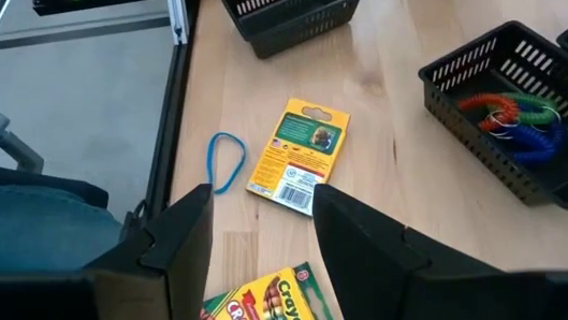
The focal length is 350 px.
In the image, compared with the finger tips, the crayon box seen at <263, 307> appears lower.
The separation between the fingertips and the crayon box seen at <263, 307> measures 8.8 inches.
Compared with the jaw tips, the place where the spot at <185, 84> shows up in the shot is higher.
